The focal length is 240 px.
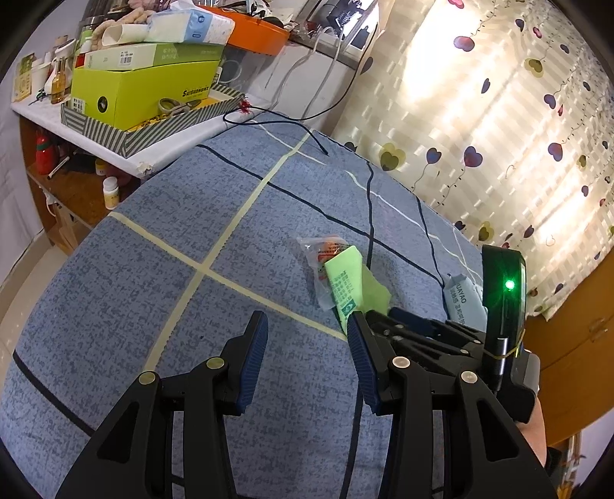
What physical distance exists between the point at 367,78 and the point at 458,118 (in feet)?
0.859

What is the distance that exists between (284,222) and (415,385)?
0.731ft

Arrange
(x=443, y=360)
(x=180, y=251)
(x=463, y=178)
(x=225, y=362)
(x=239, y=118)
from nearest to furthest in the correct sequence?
(x=225, y=362)
(x=443, y=360)
(x=180, y=251)
(x=239, y=118)
(x=463, y=178)

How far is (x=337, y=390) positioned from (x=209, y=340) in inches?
4.30

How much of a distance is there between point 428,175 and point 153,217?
25.07 inches

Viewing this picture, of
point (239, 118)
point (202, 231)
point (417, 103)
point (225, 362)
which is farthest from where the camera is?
point (417, 103)

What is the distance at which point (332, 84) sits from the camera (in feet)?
1.690

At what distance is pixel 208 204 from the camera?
22.6cm

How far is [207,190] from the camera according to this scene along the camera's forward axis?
0.237 m

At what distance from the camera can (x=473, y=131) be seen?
0.480m

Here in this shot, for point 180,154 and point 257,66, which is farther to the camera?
point 257,66

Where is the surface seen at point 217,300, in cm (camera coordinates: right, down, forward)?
(-6.8, 3.4, 17.3)

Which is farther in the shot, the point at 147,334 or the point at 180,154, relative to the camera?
the point at 180,154

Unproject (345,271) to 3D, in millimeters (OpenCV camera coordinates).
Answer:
(37, 14, 219)

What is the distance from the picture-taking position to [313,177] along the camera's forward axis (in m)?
0.356

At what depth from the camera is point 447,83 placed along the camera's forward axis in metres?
0.378

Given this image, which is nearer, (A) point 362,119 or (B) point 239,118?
(B) point 239,118

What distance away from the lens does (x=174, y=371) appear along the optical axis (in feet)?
0.414

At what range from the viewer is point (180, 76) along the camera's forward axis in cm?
26.2

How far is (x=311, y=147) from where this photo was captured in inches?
17.11

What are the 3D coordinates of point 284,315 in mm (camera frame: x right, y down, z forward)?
(-17, 49, 194)

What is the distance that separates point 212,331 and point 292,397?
0.254 ft

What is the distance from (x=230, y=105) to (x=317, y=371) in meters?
0.473
